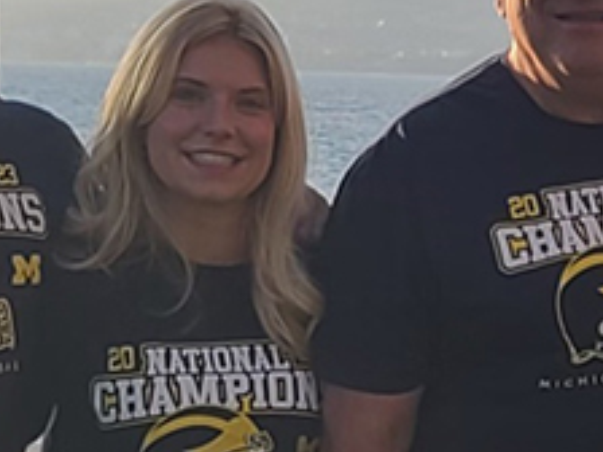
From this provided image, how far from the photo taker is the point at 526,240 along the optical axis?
4.15 metres

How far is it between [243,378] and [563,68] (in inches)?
32.4

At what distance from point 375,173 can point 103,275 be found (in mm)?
542

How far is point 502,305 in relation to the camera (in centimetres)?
413

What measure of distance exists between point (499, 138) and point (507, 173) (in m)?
0.07

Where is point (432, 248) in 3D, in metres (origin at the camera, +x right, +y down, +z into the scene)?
(0.24, 0.04, 4.14)

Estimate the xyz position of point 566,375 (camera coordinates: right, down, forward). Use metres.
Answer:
(0.49, 0.27, 4.17)

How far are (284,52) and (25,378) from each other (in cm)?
79

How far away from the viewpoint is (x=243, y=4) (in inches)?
170

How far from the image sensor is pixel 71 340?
4.25m

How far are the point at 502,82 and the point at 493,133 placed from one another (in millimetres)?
117

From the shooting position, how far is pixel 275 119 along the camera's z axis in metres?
4.35

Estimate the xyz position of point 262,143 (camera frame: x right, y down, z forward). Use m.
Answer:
(-0.07, -0.16, 4.31)

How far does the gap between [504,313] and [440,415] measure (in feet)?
0.75

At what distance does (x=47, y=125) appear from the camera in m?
4.36

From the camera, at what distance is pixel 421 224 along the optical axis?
4.16m

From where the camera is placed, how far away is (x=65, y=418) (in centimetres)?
428

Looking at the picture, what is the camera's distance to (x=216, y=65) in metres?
4.29
